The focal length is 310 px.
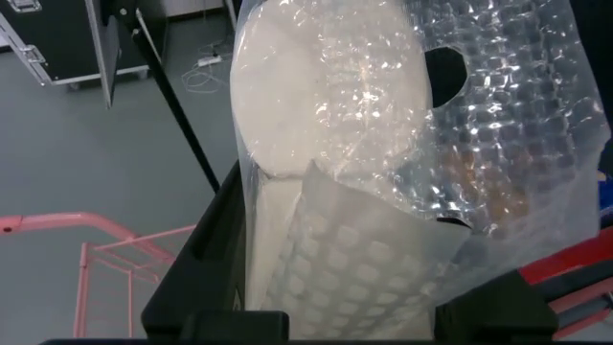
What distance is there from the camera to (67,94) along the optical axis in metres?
1.800

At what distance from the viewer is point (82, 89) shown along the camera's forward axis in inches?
71.73

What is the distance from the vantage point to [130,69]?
6.008 feet

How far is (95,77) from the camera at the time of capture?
69.40 inches
